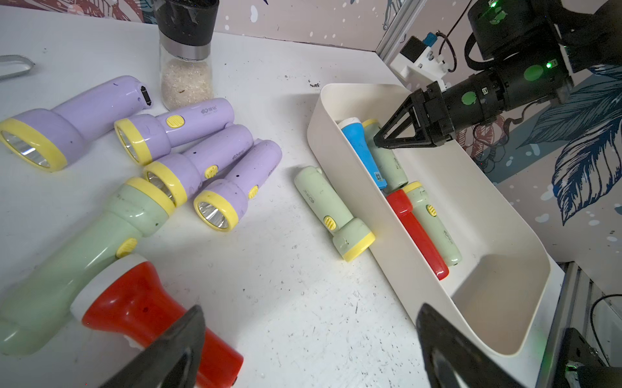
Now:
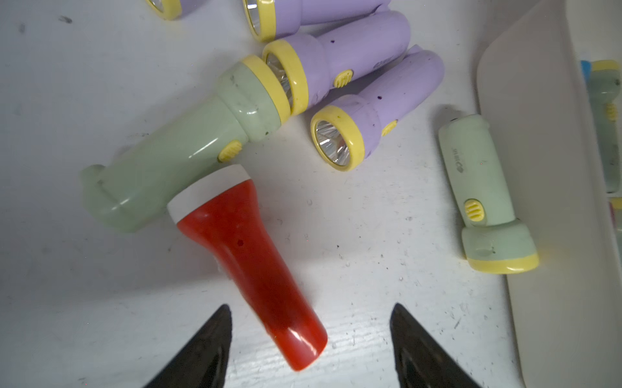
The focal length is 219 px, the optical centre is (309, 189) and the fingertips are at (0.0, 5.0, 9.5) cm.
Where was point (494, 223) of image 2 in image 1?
[342, 225]
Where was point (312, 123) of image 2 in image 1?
[196, 207]
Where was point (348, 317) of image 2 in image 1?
[269, 344]
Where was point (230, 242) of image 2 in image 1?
[136, 313]
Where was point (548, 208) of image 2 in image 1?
[365, 203]
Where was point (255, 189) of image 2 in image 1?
[154, 268]
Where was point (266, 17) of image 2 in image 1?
[141, 150]
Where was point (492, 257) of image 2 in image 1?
[349, 247]
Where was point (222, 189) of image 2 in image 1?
[119, 275]
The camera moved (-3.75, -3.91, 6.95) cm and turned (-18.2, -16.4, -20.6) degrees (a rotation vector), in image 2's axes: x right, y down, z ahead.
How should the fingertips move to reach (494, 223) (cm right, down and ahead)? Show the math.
Same point in image 1: (342, 225)
Lens distortion: small
With the camera's turn undone = (342, 225) rotated by (18.2, 16.4, 20.6) degrees = (406, 178)
Parallax in x = 406 − 494 = -88 px
Pixels from centre = 406 − 309 = 97 px
Depth = (focal length × move right − pixels from centre × move ahead) ÷ parallax = (219 × (-3.75) − 97 × 6.95) ÷ (-88) = (-821.25 − 674.15) ÷ (-88) = -1495.4 ÷ (-88) = 17.0 cm
Right of the camera = (x − centre x) × depth ÷ focal length = (494 − 309) × 17.0 ÷ 219 = 14.4 cm
Down from the camera = (y − centre y) × depth ÷ focal length = (223 − 189) × 17.0 ÷ 219 = 2.6 cm
Offset = (right, down, depth) − fingertips = (14.4, 2.6, 17.0) − (0.0, 5.0, 9.5) = (14.4, -2.4, 7.5) cm
If I closed now, would that point be between the fingertips? no
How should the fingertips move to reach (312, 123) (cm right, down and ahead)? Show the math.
Same point in image 1: (196, 207)
Lens distortion: small
With the camera's turn undone = (196, 207) rotated by (18.2, 16.4, 20.6) degrees = (276, 110)
Parallax in x = 276 − 312 = -36 px
Pixels from centre = 276 − 309 = -33 px
Depth = (focal length × move right − pixels from centre × move ahead) ÷ parallax = (219 × (-3.75) − (-33) × 6.95) ÷ (-36) = (-821.25 − (-229.35)) ÷ (-36) = -591.9 ÷ (-36) = 16.4 cm
Right of the camera ≈ 0.2 cm
Down from the camera ≈ -4.6 cm
Offset = (right, down, depth) − fingertips = (0.2, -4.6, 16.4) − (0.0, 5.0, 9.5) = (0.2, -9.6, 6.9) cm
If I closed now, would that point be between the fingertips? no
